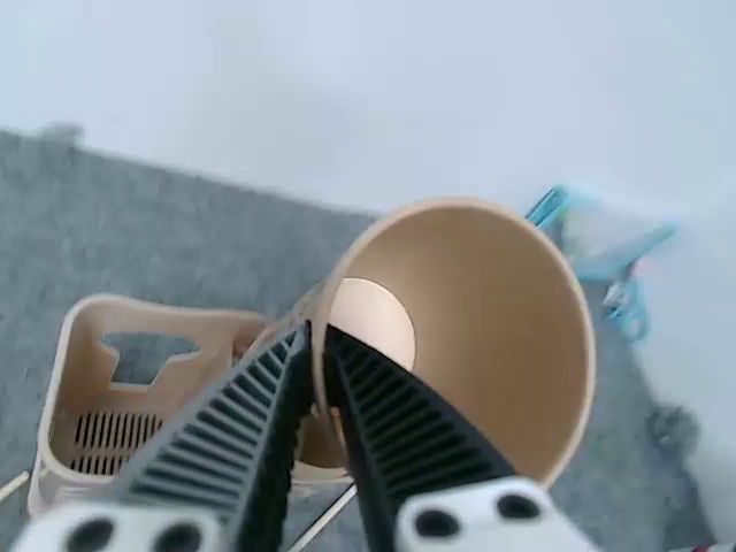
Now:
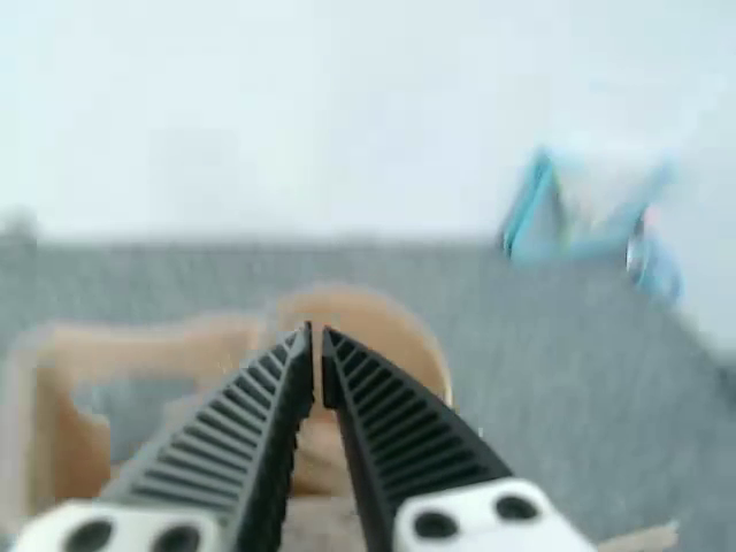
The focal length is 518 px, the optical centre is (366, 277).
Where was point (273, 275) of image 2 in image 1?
[284, 232]
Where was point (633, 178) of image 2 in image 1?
[638, 225]
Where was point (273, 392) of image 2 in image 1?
on the gripper
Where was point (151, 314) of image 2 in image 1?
[168, 244]
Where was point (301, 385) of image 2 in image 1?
on the gripper
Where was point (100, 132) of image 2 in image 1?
[162, 71]
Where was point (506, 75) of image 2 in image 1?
[550, 109]
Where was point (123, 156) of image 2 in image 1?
[177, 96]
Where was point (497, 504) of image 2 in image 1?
on the gripper
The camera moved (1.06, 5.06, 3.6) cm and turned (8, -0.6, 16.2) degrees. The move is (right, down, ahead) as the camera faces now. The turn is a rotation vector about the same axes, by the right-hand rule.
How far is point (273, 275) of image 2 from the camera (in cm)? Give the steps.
In image 1: (284, 232)
Lens distortion: small
With the camera's turn undone = (284, 232) rotated by (-8, 0.6, -16.2) degrees = (290, 327)
Disparity in y = 327 - 275 = 52 px
Pixels from centre = 327 - 277 = 50 px
Depth = (focal length * move down - pixels from centre * move ahead) / disparity = (518 * 5.06 - 50 * 3.6) / 52 = (2621.08 - 180) / 52 = 2441.08 / 52 = 46.9 cm
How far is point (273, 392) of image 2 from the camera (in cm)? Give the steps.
In image 1: it moves with the camera, so can't triangulate
Depth by eye: about 10.8 cm
